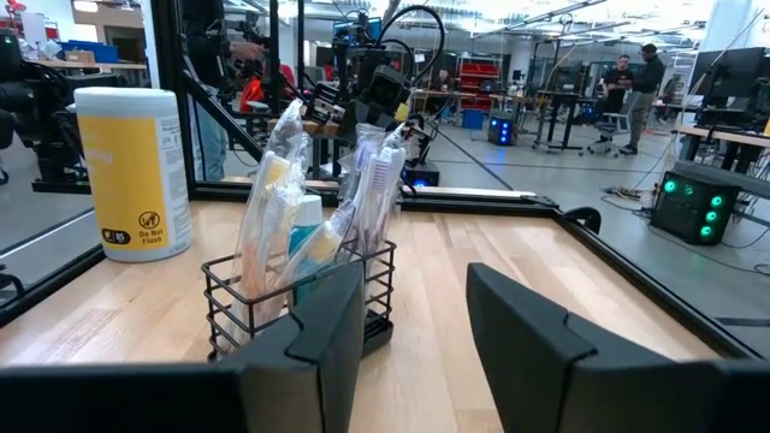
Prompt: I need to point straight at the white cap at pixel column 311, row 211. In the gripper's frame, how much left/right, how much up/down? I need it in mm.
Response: Move 64 millimetres left and 44 millimetres down.

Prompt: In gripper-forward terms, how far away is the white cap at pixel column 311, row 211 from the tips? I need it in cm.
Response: The white cap at pixel column 311, row 211 is 17.5 centimetres ahead.

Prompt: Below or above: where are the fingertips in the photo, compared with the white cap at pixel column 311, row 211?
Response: In the photo, the fingertips are below the white cap at pixel column 311, row 211.

